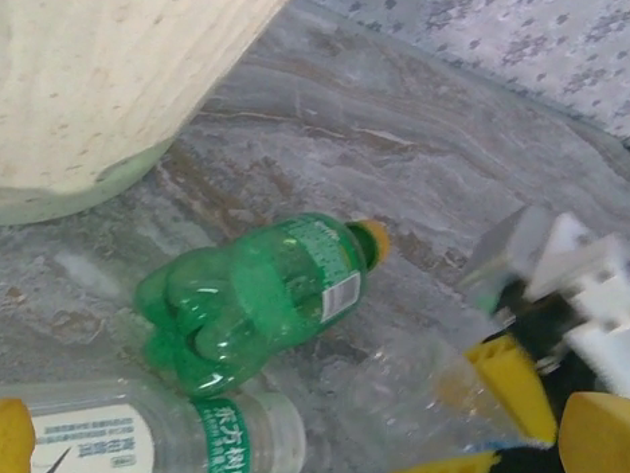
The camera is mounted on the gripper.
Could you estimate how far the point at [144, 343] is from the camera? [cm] 23
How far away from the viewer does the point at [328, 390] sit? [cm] 30
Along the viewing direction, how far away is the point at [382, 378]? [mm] 321
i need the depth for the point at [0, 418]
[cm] 8
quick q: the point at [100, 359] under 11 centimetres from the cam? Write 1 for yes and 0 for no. 0
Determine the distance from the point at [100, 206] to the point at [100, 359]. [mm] 78
